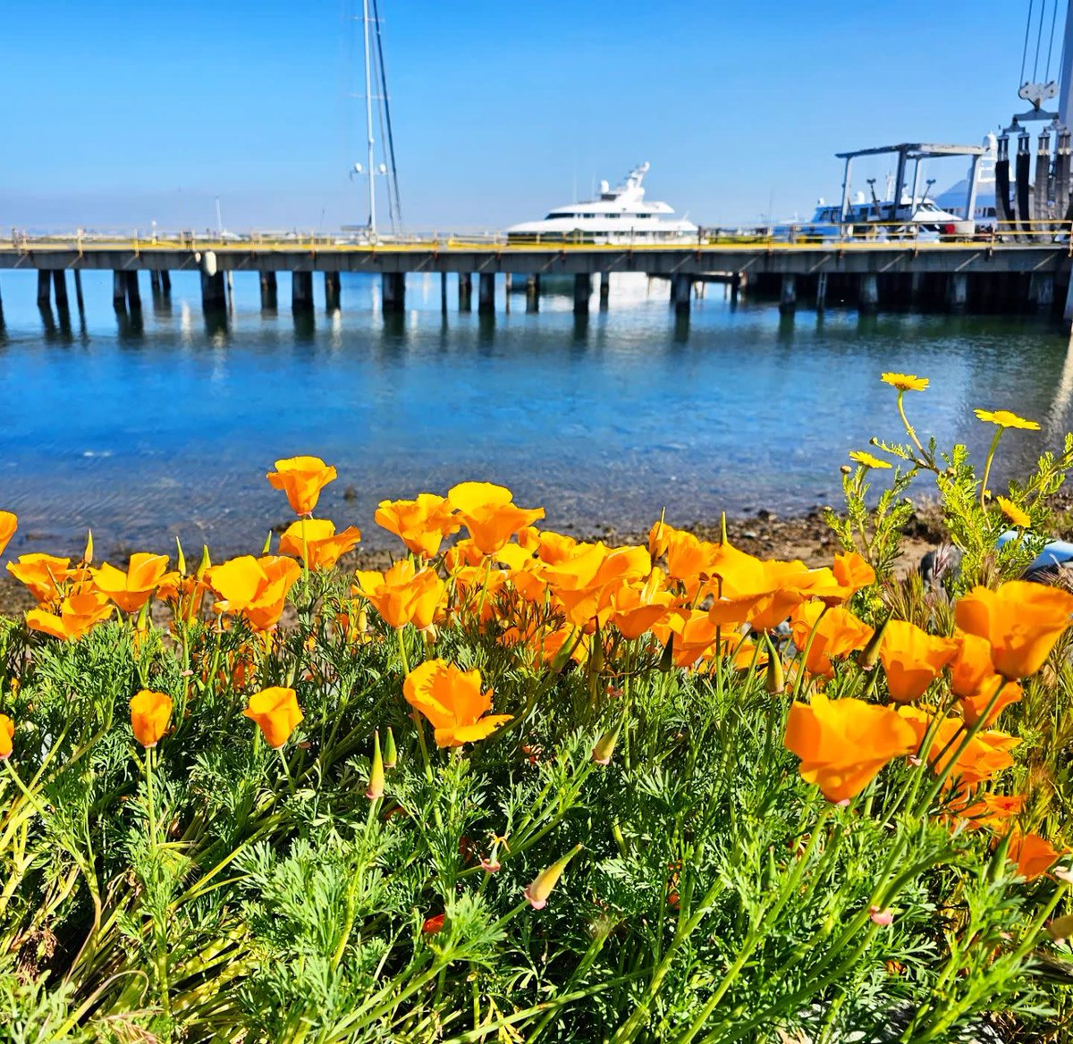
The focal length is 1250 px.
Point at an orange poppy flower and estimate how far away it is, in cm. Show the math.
Location: (844, 743)
Endpoints: (785, 745), (916, 740)
Size in pixels = sqrt((916 - 785)^2 + (745 - 740)^2) = 131 px
True size ≈ 5.5 cm
Depth = focal length * true size / size in pixels = 1250 * 5.5 / 131 = 52.5 cm
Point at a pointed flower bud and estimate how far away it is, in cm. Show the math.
Location: (375, 771)
Endpoints: (375, 801), (377, 728)
Size in pixels = sqrt((377 - 375)^2 + (801 - 728)^2) = 73 px
True size ≈ 3.4 cm
Depth = focal length * true size / size in pixels = 1250 * 3.4 / 73 = 58.2 cm
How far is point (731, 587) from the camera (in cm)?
65.3
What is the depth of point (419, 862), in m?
0.678
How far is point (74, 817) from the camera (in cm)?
72.8
